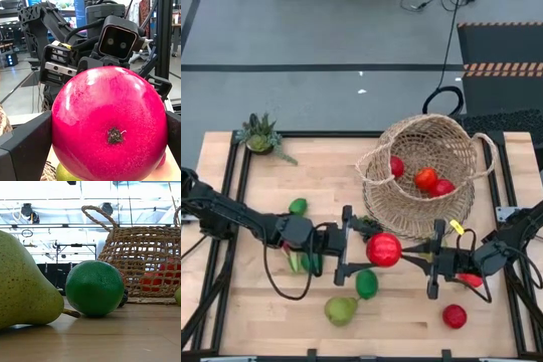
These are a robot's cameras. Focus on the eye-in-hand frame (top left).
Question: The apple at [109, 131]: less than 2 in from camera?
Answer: No.

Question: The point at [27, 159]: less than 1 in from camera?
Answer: No.

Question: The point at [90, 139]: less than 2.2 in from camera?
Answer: No.

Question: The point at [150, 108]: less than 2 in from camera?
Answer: No.

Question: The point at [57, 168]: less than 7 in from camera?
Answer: No.

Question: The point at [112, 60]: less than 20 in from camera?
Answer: Yes.

